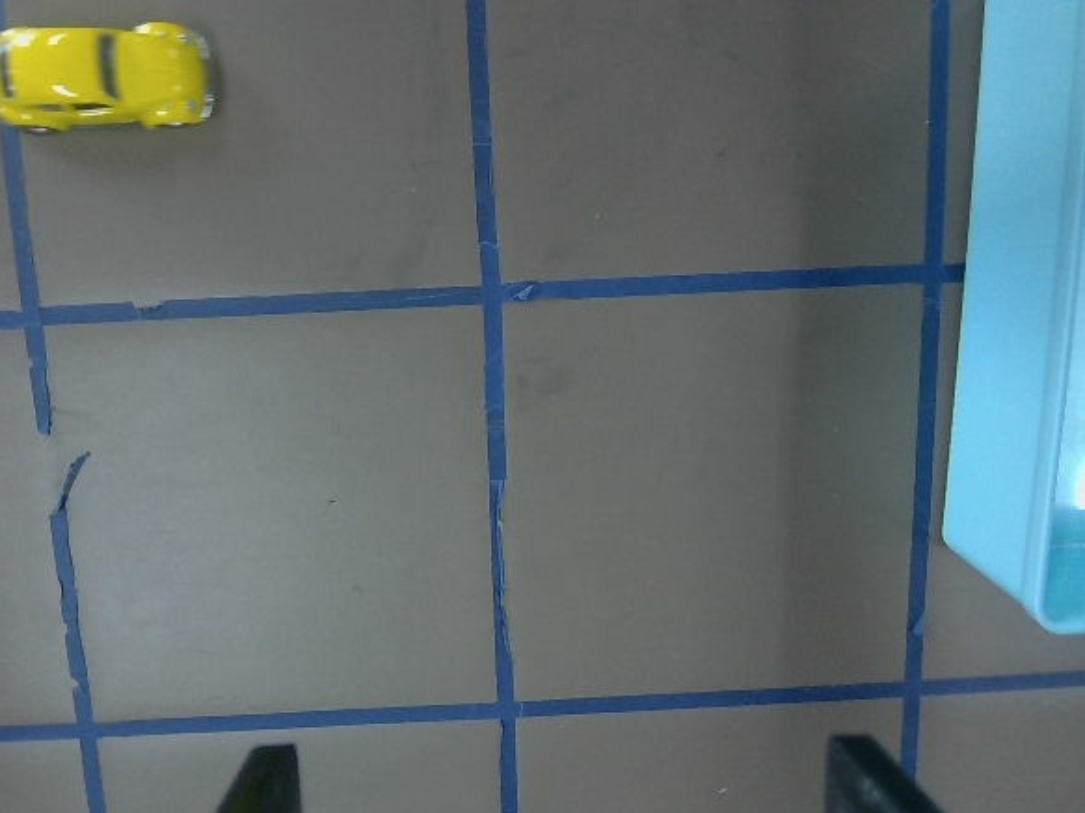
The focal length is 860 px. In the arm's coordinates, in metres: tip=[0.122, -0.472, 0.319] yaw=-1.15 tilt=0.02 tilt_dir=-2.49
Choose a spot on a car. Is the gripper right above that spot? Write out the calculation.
Car: at (45, 79)
Going straight down, the gripper lands at: (514, 482)
Offset right in the picture ≈ -0.222 m
Offset up in the picture ≈ 0.208 m
Picture right, in the arm's axes = (cos(yaw), sin(yaw)) = (cos(-1.15), sin(-1.15)) = (0.408, -0.913)
Picture up, in the arm's axes = (-sin(yaw), cos(yaw)) = (0.913, 0.408)
Move = offset right × picture right + offset up × picture up = -0.222 × (0.408, -0.913) + 0.208 × (0.913, 0.408) = (0.099, 0.288) m
Target = tip + move = (0.122, -0.472) + (0.099, 0.288) = (0.221, -0.184) m
Length of the move = √(0.099² + 0.288²) = 0.305 m
Lined up (within 0.02 m)? 0.305 ≥ 0.02, so no
